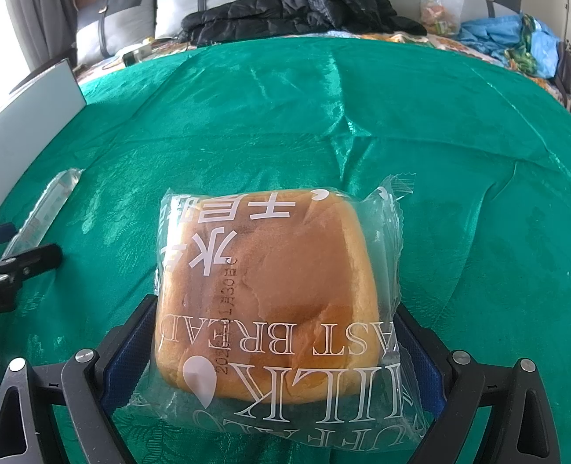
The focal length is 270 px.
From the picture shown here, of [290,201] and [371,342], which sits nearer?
[371,342]

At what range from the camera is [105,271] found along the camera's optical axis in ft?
0.46

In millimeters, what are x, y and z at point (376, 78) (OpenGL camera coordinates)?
(108, 176, -265)

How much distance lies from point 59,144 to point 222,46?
1.101 feet

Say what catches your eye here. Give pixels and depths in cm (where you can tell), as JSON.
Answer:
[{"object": "green cloth", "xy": [360, 117], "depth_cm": 21.1}, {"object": "pale board", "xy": [9, 131]}, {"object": "wrapped milk toast bread", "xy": [268, 298], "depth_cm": 8.1}, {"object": "black jacket", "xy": [299, 8], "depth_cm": 67.4}]

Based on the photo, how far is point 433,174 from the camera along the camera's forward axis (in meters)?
0.17

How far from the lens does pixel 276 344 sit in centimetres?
7.5

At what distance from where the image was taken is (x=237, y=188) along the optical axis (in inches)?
6.77

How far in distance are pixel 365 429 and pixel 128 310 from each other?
126 millimetres

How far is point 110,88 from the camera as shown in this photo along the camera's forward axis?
37.2cm

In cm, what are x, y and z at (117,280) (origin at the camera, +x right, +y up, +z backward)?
(-9.8, -3.0, -13.5)

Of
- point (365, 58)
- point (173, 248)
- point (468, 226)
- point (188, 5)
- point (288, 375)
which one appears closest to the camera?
point (288, 375)

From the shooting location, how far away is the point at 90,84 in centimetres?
43.6

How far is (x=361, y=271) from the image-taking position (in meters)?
0.08

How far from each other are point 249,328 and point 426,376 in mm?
58

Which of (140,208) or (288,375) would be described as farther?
(140,208)

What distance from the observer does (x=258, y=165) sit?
7.25 inches

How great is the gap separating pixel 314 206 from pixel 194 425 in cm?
9.1
